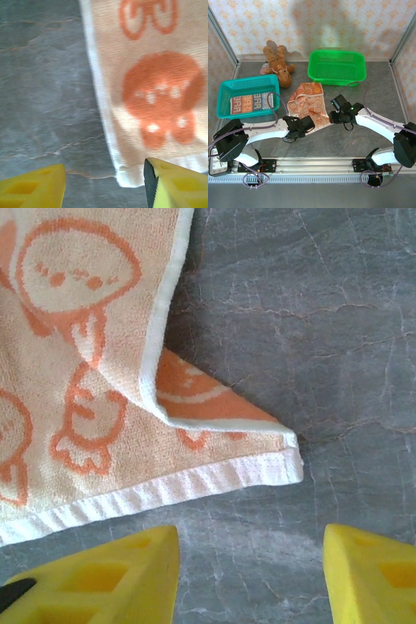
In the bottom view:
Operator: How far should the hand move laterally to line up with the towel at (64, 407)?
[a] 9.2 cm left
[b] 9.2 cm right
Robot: [a]
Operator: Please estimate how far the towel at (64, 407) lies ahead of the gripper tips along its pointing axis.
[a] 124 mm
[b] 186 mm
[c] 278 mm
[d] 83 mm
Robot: [d]
